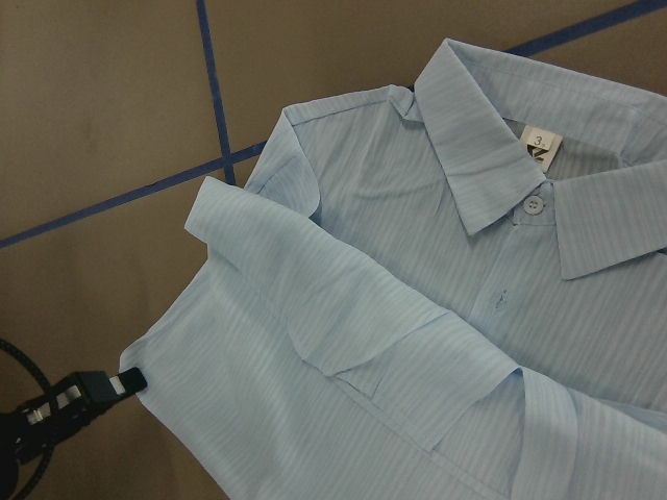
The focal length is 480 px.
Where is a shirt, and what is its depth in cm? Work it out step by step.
Pixel: (422, 177)
Edge pixels: (453, 309), (521, 57)
Size in the image = sqrt((521 - 453)**2 + (309 - 57)**2) = 261 px
Actual size ~ 17.8 cm
Distance = focal length * actual size / size in the image = 480 * 17.8 / 261 = 32.7 cm
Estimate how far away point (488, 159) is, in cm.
32.8
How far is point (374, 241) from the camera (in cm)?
36.6
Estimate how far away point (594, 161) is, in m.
0.305
